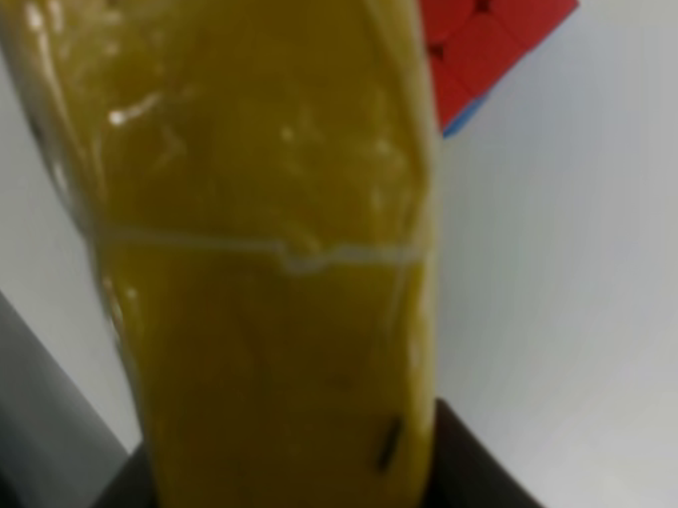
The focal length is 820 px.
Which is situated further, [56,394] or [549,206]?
[56,394]

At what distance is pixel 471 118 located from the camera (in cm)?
29.0

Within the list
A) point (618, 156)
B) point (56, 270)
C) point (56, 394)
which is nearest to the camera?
point (618, 156)

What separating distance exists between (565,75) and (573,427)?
0.129 metres

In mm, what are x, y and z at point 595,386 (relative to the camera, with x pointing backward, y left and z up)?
(-301, -95, -49)

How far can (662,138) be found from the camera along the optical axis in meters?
0.281

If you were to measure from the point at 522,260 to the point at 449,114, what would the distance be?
0.258 feet

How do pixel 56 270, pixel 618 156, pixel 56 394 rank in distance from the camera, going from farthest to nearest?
pixel 56 394
pixel 56 270
pixel 618 156

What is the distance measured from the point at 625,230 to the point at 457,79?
0.307 ft

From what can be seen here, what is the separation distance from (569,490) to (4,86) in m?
0.263

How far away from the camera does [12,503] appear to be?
0.517 metres

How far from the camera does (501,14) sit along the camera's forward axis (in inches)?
9.29

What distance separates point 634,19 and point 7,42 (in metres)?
0.225

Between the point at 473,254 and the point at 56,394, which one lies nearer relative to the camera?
the point at 473,254

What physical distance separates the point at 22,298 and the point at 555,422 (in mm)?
215

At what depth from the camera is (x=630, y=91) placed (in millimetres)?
280

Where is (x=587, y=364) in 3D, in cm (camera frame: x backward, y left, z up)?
(-30.0, -9.2, -4.1)

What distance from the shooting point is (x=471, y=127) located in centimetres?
29.1

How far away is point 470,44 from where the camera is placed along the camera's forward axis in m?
0.239

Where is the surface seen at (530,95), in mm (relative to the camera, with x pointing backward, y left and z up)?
(-286, -67, 55)

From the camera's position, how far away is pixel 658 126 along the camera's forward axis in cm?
28.1

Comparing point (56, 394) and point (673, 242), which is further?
point (56, 394)

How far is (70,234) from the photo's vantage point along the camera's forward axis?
1.065 ft
